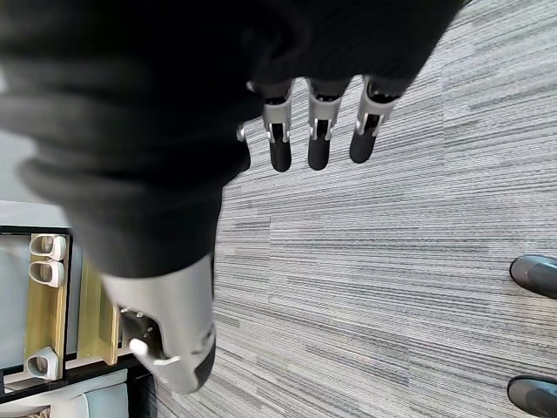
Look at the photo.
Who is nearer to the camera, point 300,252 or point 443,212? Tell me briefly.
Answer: Point 443,212, it seems.
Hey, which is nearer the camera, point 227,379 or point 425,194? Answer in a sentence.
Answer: Point 425,194 is nearer.
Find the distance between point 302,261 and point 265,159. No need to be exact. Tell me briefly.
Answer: Best guess: 14 inches.
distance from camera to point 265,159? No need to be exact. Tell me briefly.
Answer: Roughly 35 inches from the viewpoint.
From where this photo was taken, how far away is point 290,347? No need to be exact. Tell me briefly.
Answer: Looks like 31 inches.
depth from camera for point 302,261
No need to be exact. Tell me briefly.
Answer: About 31 inches.
